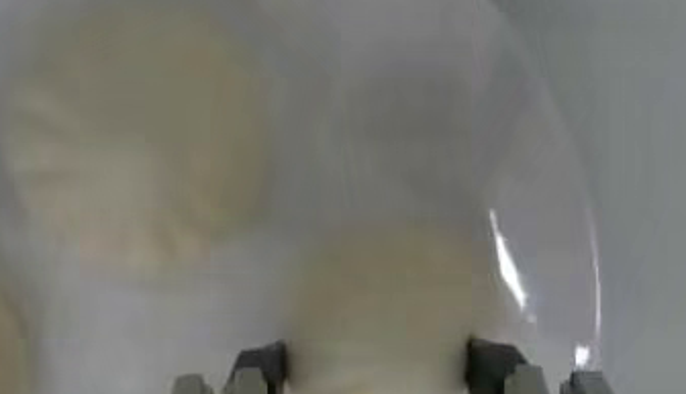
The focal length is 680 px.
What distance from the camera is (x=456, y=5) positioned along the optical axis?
0.226 meters

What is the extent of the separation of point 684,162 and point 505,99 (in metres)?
0.099

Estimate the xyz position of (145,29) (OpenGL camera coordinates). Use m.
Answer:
(-0.062, 0.053, -0.213)

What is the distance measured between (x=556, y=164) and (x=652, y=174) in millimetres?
60

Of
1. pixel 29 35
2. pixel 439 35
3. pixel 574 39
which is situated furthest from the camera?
pixel 574 39

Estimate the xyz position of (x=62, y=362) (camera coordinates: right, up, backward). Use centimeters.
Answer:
(-8.9, -5.3, -21.3)

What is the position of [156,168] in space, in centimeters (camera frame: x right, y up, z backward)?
(-6.0, 0.9, -21.7)

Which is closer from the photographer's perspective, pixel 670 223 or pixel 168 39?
pixel 168 39

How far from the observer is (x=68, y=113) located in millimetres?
210

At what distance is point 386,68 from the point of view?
0.756 ft

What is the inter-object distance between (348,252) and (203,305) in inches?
2.06

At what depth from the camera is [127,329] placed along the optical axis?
219mm

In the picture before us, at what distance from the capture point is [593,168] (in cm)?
26.7

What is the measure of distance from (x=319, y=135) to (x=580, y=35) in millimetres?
114

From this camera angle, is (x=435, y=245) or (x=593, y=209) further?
(x=593, y=209)

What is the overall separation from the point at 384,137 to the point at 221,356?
0.306 ft

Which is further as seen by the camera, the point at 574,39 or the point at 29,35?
the point at 574,39

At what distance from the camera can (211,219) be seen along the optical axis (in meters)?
0.223

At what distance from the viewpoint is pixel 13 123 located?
0.206 meters

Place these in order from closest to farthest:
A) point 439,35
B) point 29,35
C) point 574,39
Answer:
point 29,35, point 439,35, point 574,39

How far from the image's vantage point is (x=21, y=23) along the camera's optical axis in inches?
7.99

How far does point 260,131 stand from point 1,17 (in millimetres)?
85

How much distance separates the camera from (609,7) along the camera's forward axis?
26.6cm
